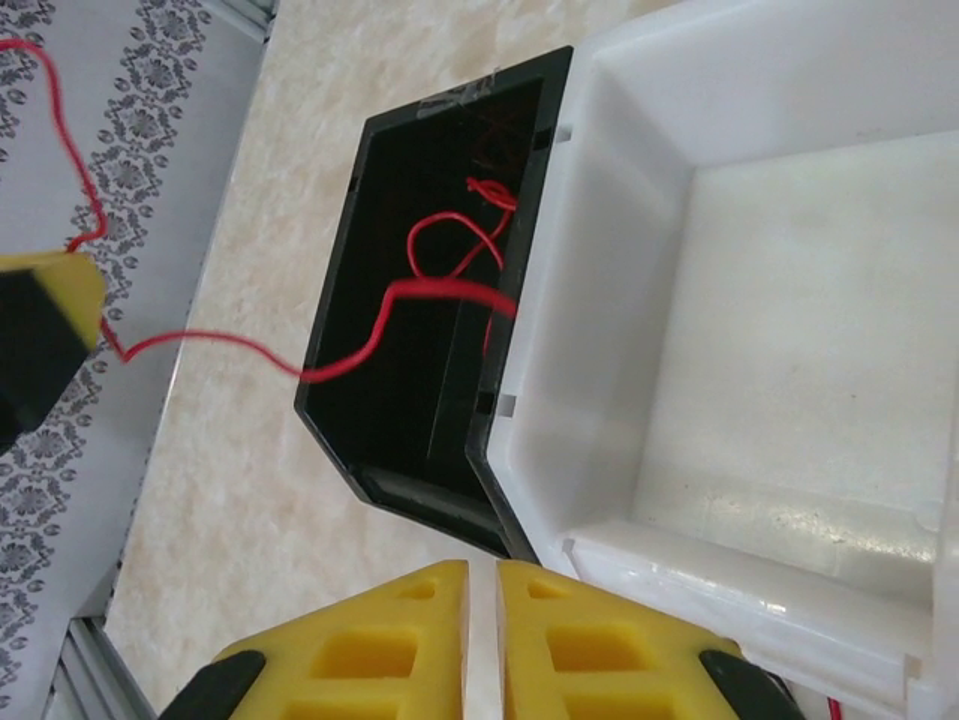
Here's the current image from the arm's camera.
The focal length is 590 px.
To push the white bin located at [779, 300] off the nearer of the photo's left and right edges, which side of it do I poke, right or left?
left
If every pixel's x were replaced by width minus x, which side would the white bin located at [779, 300] land on, left or right?
left
